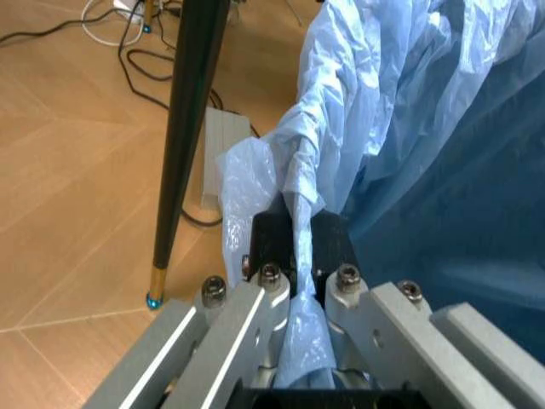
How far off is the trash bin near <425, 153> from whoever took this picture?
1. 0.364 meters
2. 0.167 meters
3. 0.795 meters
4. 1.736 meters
2.
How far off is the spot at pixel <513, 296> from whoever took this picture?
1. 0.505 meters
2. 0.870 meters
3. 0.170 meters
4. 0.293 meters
3.
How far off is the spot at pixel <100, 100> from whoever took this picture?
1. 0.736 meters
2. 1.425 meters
1.
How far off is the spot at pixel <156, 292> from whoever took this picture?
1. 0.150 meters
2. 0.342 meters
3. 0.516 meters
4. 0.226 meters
3.
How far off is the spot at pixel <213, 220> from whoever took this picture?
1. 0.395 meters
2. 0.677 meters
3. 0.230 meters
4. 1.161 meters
2.
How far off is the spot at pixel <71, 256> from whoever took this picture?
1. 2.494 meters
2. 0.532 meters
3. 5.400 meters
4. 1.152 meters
2.
